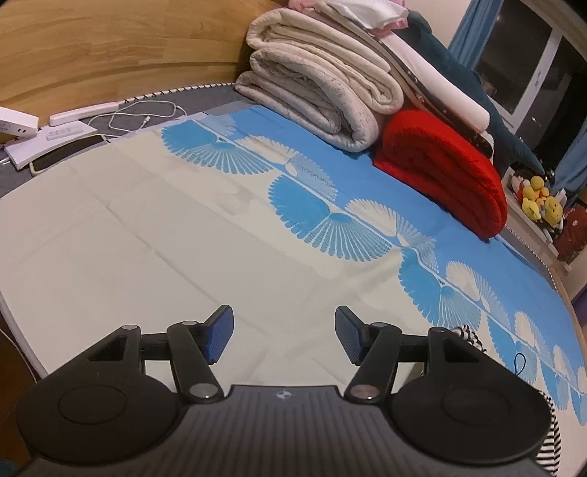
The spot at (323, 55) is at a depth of 29.3 inches.
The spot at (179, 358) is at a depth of 2.9 inches.
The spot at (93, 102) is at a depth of 19.3 inches.
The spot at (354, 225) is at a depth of 21.5 inches.
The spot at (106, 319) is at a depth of 9.6 inches.
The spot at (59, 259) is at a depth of 10.2 inches.
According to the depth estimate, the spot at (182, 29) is 22.3 inches from the camera.
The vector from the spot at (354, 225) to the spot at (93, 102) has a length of 28.3 inches.
